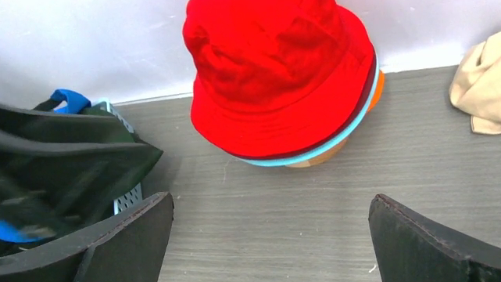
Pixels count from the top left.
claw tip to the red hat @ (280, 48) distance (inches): 7.9
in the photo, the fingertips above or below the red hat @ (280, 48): below
